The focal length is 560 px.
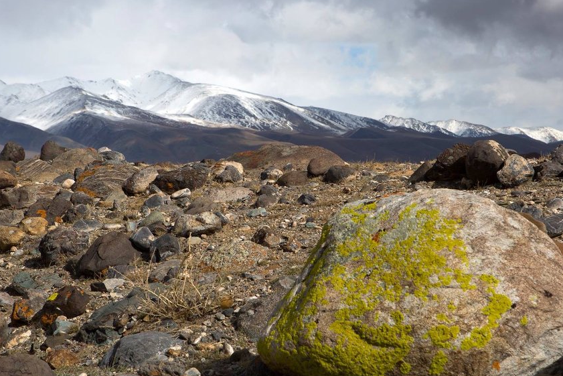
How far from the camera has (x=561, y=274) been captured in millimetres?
4852

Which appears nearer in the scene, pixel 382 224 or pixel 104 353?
pixel 382 224

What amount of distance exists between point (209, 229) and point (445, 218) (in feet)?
23.3

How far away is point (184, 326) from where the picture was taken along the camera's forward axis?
7.49m

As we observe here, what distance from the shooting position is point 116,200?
15.3m

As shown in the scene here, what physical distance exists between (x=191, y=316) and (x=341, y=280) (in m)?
3.45

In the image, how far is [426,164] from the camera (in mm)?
13480

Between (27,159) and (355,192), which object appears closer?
(355,192)

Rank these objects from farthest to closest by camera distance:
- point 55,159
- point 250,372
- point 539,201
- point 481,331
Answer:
point 55,159 → point 539,201 → point 250,372 → point 481,331

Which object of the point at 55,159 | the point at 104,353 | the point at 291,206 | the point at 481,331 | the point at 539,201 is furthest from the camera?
the point at 55,159

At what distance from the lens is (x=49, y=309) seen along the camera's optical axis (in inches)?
349

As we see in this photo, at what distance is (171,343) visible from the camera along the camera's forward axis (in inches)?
271

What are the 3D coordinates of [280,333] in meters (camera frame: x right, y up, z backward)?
(-0.01, -1.31, -4.94)

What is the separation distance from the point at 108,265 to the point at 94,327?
2.57 metres

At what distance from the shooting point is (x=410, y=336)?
4398mm

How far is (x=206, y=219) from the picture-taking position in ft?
38.0

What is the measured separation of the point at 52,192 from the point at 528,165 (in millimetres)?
13353

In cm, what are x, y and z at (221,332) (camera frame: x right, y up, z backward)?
(-77, -187, -712)

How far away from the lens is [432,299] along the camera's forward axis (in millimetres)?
4485

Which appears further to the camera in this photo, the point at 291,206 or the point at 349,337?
the point at 291,206

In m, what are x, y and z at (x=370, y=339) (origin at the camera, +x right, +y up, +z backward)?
(0.73, -1.25, -4.49)

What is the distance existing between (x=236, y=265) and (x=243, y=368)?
347cm

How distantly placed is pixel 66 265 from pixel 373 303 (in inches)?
326
